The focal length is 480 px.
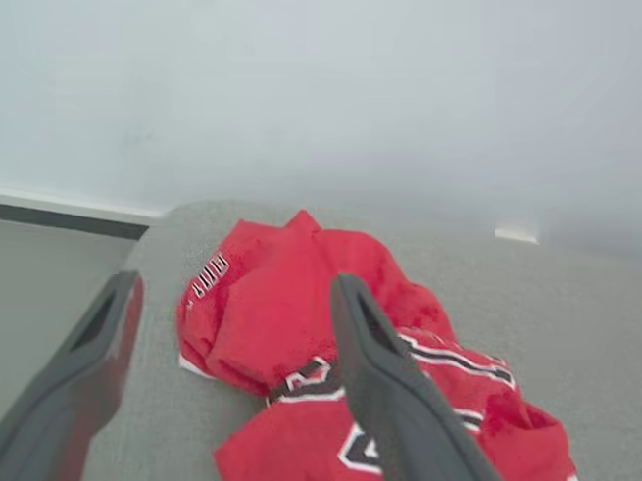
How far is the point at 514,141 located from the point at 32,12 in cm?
60.5

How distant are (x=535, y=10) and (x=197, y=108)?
39.2cm

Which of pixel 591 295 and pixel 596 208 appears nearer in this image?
pixel 591 295

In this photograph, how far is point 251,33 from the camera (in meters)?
0.54

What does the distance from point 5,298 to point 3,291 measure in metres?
0.01

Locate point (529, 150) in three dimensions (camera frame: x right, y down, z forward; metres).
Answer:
(0.263, -0.115, 0.665)

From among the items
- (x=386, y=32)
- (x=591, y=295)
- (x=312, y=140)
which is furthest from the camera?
(x=312, y=140)

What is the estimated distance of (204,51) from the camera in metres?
0.55

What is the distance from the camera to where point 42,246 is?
29.12 inches

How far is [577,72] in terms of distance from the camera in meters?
0.59

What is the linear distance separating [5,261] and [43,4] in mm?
410

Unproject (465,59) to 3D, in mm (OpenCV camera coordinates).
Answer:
(158, -204, 575)

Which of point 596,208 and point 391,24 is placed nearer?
point 391,24

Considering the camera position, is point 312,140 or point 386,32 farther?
point 312,140

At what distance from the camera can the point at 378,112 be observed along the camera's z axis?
2.035 ft

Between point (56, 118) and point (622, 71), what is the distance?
69.2cm

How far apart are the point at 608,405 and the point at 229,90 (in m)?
0.50

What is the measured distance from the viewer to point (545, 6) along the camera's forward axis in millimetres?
535

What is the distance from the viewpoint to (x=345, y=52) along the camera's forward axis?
1.854ft

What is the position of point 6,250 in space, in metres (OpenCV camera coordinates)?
(-0.518, 0.015, 0.714)

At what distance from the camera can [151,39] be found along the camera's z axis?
0.54 metres

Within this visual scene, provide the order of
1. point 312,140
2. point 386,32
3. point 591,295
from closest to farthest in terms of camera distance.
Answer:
point 591,295 < point 386,32 < point 312,140

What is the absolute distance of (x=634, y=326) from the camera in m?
0.45
